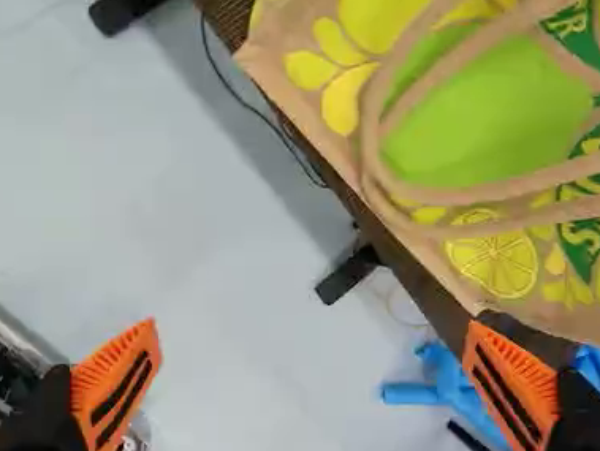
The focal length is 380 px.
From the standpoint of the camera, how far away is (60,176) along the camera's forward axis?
2.793 feet

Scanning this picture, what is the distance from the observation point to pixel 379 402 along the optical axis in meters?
1.090

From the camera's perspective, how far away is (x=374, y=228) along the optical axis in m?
0.420

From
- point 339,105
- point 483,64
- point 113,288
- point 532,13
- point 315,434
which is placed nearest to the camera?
point 532,13

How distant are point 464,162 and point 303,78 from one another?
0.166m

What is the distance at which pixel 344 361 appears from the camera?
1052mm

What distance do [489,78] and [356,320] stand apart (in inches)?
33.65

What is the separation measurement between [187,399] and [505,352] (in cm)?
93.9

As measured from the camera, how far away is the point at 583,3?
242 mm

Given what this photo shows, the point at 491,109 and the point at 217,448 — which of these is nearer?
the point at 491,109

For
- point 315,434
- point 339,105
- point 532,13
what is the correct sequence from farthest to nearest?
point 315,434, point 339,105, point 532,13

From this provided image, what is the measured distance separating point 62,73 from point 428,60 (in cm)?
84.5

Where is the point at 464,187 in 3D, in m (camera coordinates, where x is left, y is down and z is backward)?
(-0.151, -0.034, -0.343)

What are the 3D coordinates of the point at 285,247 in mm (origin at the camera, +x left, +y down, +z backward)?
(36, 61, -1000)

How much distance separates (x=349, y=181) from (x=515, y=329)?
335 millimetres

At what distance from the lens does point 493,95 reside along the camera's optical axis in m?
0.309

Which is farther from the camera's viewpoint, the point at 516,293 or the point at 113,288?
the point at 113,288

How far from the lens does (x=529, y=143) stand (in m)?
0.313

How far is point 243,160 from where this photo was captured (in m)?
0.967

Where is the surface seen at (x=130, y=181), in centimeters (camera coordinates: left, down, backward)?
(38.8, -9.9, -89.2)

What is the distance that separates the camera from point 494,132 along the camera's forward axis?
0.324m

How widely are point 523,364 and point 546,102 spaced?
238 mm
